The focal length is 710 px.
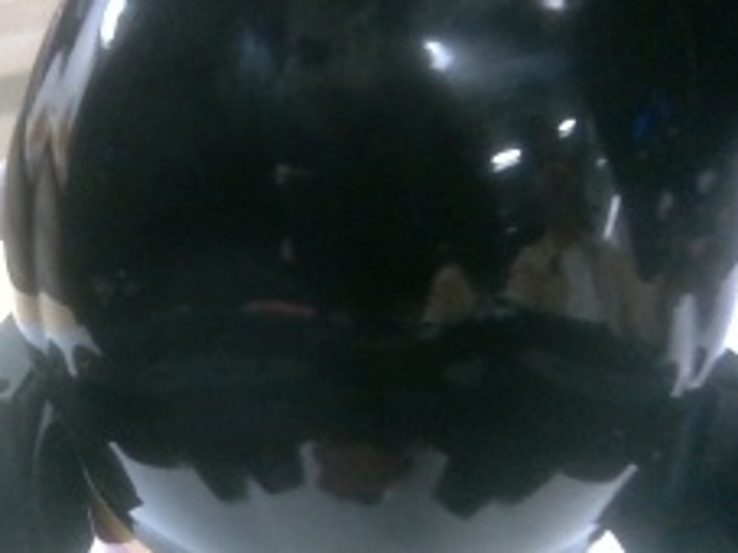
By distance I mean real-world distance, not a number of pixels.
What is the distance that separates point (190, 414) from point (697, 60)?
5.3 centimetres

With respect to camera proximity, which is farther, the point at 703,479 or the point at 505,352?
the point at 703,479

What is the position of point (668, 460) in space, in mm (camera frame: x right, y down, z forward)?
(31, 20, 81)

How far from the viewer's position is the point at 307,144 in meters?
0.055

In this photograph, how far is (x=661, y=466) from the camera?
82 millimetres

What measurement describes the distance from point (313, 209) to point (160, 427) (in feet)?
0.089

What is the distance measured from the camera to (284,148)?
0.055 m

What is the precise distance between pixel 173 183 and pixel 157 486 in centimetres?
3.2

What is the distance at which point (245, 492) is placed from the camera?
2.65 inches

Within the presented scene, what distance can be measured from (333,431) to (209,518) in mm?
19

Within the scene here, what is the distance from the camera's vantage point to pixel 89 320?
0.208 feet

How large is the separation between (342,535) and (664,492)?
38 mm

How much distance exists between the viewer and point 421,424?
62mm

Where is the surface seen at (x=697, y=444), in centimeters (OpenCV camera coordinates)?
(3.4, 1.8, 8.1)

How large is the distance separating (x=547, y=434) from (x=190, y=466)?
0.109 ft

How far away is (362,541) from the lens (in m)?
0.069

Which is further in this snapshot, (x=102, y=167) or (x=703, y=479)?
(x=703, y=479)

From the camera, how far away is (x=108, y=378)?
0.065 m

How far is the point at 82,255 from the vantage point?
0.061 meters

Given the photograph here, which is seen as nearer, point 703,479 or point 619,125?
point 619,125

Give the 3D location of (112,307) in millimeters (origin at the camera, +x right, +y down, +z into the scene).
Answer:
(-23, 3, 62)
